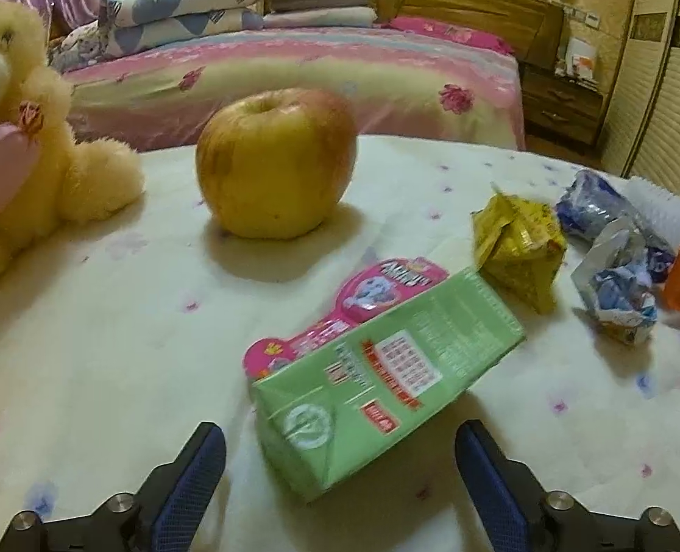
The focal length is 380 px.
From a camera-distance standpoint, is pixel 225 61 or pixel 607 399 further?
pixel 225 61

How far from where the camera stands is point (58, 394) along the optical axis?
0.455ft

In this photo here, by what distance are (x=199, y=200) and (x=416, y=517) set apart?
0.239m

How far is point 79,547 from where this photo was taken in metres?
0.054

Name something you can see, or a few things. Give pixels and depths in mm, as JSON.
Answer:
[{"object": "apple", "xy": [276, 166], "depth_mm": 185}, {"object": "pink packet", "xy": [367, 300], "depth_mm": 169}, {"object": "flowered white cloth", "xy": [93, 337], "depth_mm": 165}, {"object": "green drink carton", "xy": [386, 374], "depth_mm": 97}]

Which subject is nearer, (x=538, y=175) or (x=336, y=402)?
(x=336, y=402)

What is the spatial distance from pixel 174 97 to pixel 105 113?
25.2 cm

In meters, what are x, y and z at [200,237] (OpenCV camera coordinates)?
(-0.086, -0.025, 0.226)

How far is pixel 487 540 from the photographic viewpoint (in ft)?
0.343

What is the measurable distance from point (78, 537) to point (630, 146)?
2.150 m

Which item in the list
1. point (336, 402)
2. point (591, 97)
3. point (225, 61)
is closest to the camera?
point (336, 402)

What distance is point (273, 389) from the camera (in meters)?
0.089

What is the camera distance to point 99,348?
0.526ft

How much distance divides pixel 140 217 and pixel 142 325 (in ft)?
0.350

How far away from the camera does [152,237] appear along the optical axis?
226mm

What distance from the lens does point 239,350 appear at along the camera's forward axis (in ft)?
0.541

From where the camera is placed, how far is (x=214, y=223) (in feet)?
0.780

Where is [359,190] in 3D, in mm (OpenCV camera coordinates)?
(14, -62, 274)
